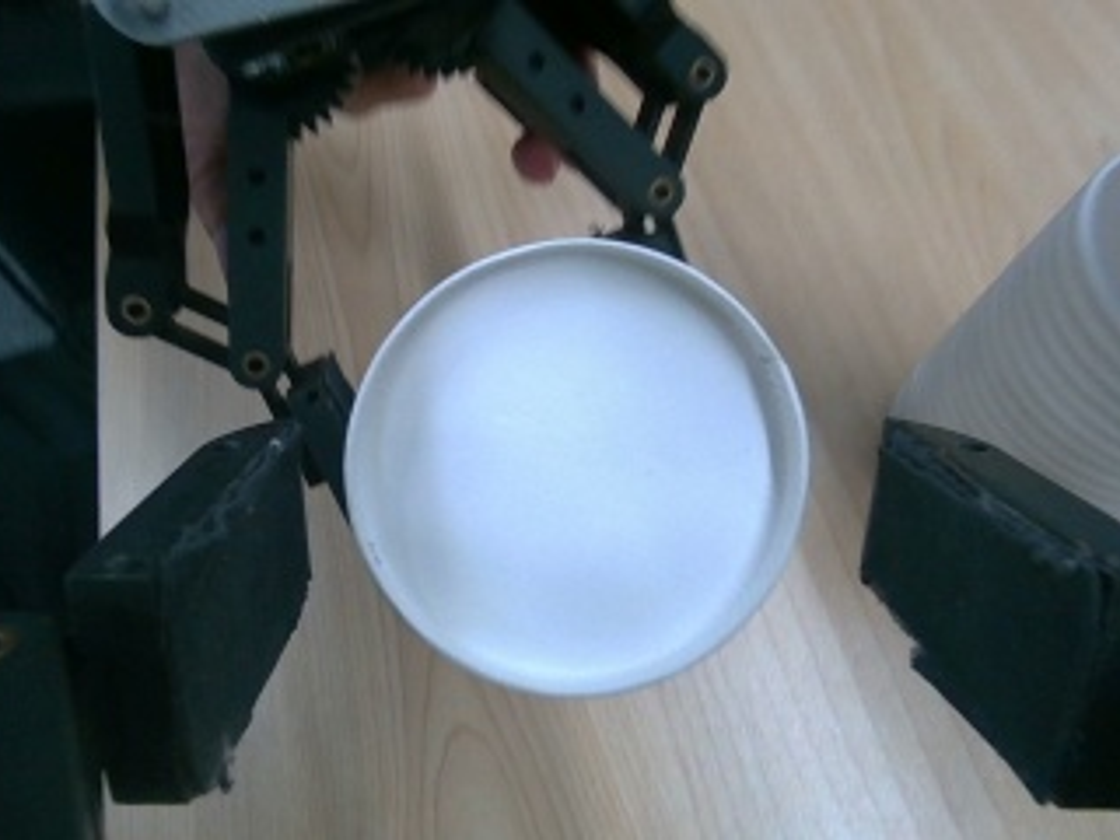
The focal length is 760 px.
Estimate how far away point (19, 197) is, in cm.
38.6
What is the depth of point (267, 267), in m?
0.135
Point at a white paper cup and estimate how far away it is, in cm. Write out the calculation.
Location: (579, 453)
Opposite edges: (373, 365), (783, 570)
Span in the image = √((783 − 373)² + (570 − 365)²) = 458 px
Actual span ≈ 7.0 cm
Distance = focal length × actual span ÷ span in the image = 760 × 7.0 ÷ 458 = 11.6 cm
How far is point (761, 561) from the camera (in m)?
0.117
